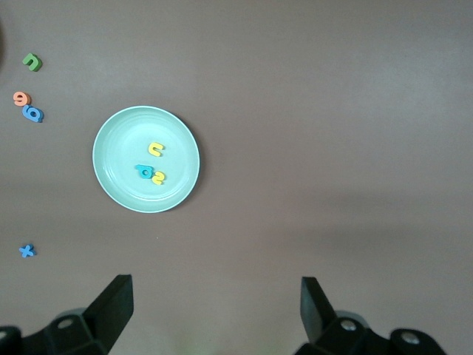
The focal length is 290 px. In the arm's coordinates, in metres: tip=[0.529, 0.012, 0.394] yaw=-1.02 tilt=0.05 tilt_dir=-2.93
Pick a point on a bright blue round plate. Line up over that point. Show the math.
Bright blue round plate: at (123, 140)
Spot straight below the gripper: (234, 175)
Error right in the picture ≈ -0.208 m
Error up in the picture ≈ 0.070 m
Picture right, in the arm's axes = (cos(yaw), sin(yaw)) = (cos(-1.02), sin(-1.02)) = (0.523, -0.852)
Picture up, in the arm's axes = (-sin(yaw), cos(yaw)) = (0.852, 0.523)
Move = error right * picture right + error up * picture up = -0.208 * (0.523, -0.852) + 0.070 * (0.852, 0.523) = (-0.049, 0.214) m
Goal = tip + move = (0.529, 0.012) + (-0.049, 0.214) = (0.480, 0.226) m
Length of the move = sqrt((-0.049)^2 + 0.214^2) = 0.220 m
Already lined up (within 0.02 m)? 0.220 >= 0.02, so no
